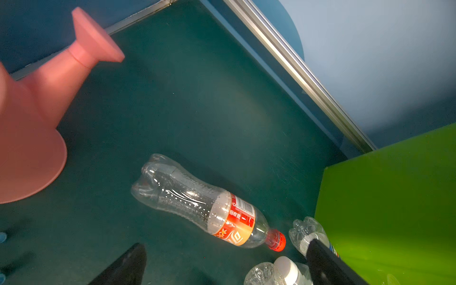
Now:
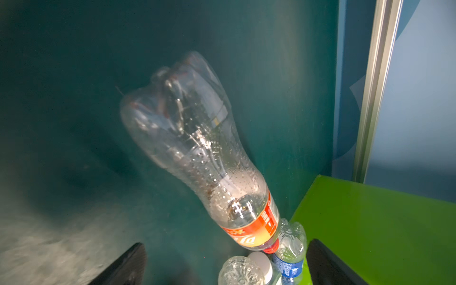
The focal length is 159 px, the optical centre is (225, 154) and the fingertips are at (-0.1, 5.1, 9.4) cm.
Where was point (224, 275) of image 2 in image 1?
[249, 282]
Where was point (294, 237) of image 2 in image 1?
[307, 231]
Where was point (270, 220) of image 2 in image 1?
[242, 215]
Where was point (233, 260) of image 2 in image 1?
[255, 268]
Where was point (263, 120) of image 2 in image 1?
[229, 156]
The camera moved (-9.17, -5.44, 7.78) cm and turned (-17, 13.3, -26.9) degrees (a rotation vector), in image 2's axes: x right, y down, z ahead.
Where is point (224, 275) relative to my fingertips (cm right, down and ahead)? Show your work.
Match in image 1: (249, 282)
Lens distortion: small
Without the rotation = (249, 282) rotated by (17, -13.3, 26.9) degrees = (170, 211)
Shift in y = 211 − 275 = -64 px
Pixels from centre = 211 − 154 = 57 px
Depth = (focal length × move down − pixels from centre × move ahead) / shift = (159 × (-5.44) − 57 × 7.78) / (-64) = (-864.96 − 443.46) / (-64) = -1308.42 / (-64) = 20.4 cm
Right of the camera ≈ -0.1 cm
Down from the camera ≈ 14.4 cm
Offset = (right, down, depth) − fingertips = (-0.1, 14.4, 20.4) − (-0.1, 5.1, 9.4) = (0.0, 9.3, 11.0) cm
Between the fingers? no
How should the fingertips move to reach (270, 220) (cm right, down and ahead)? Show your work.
Match in image 1: (242, 215)
Lens distortion: small
Without the rotation = (242, 215) rotated by (17, -13.3, 26.9) degrees = (189, 160)
Shift in x = 189 − 270 = -81 px
Pixels from centre = 189 − 225 = -36 px
Depth = (focal length × move right − pixels from centre × move ahead) / shift = (159 × (-9.17) − (-36) × 7.78) / (-81) = (-1458.03 − (-280.08)) / (-81) = -1177.95 / (-81) = 14.5 cm
Right of the camera ≈ 4.1 cm
Down from the camera ≈ 5.6 cm
Offset = (right, down, depth) − fingertips = (4.1, 5.6, 14.5) − (-0.1, 5.1, 9.4) = (4.2, 0.5, 5.1) cm
Between the fingers? no
